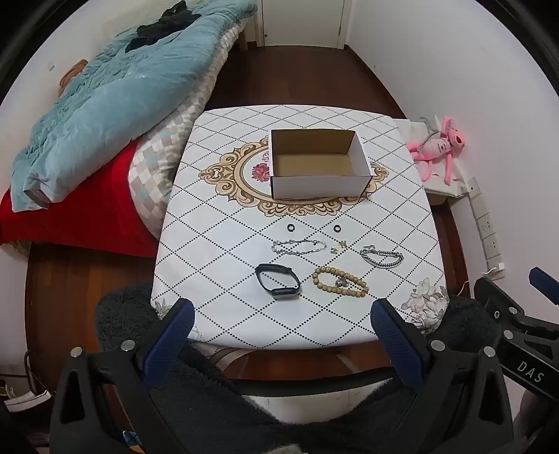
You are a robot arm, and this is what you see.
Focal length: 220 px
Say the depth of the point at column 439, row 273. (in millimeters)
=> around 341 millimeters
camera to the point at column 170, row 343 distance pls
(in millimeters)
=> around 76 millimeters
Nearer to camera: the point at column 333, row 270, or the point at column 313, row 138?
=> the point at column 333, row 270
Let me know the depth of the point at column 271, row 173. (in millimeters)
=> around 334 millimeters
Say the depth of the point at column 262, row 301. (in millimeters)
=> around 334 millimeters
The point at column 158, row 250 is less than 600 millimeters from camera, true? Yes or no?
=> yes
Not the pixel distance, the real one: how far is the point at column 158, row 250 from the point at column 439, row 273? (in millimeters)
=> around 555 millimeters
